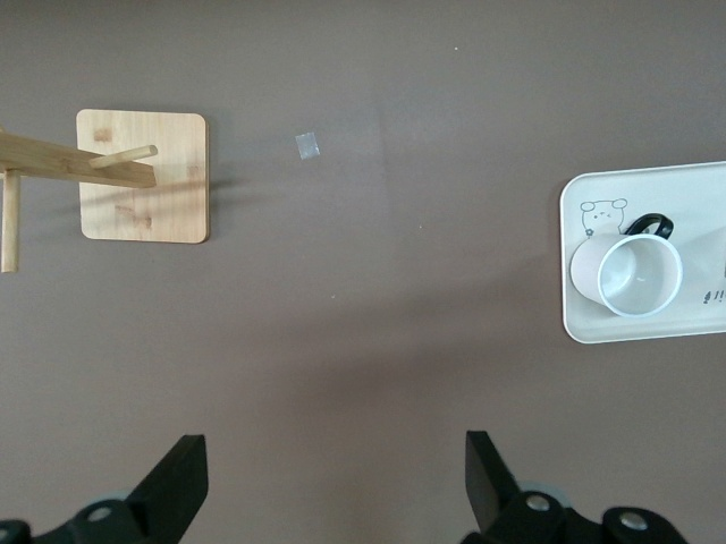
viewer distance to pixel (182,492) ... 5.1 in.
viewer distance to pixel (129,360) ... 23.3 in.
viewer distance to pixel (258,413) ... 23.6 in.
viewer distance to pixel (68,119) ... 21.6 in.
